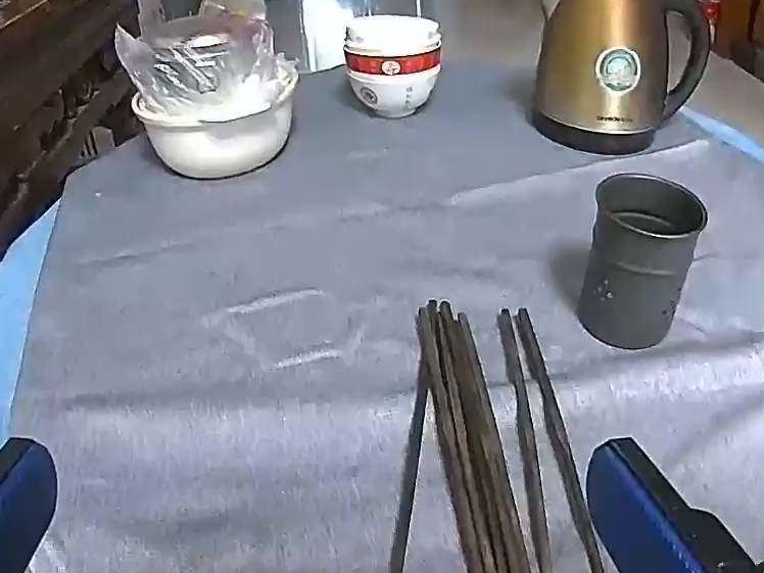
Q: Panning which way, right or left, would be a mistake if you want the gold kettle centred in the shot?
A: left
Q: In a depth visualization where nearer surfaces are drawn brighter, which would appear brighter, the handle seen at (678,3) or the cup?
A: the cup
Q: From which side should air be blown at the handle to move it away from the photo's middle, left or right?
A: left
